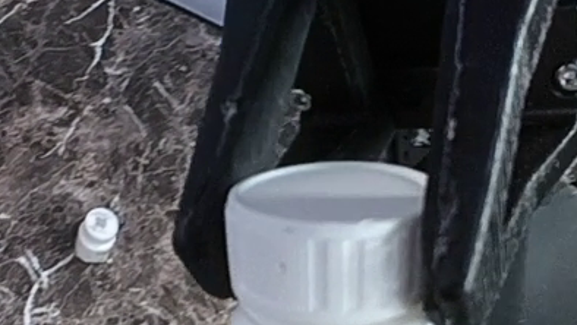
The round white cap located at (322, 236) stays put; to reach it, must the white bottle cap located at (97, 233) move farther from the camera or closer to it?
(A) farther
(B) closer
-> (B)
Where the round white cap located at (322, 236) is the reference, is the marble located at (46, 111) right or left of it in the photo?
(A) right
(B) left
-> (B)
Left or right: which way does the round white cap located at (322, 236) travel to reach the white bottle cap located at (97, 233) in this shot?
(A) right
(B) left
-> (B)
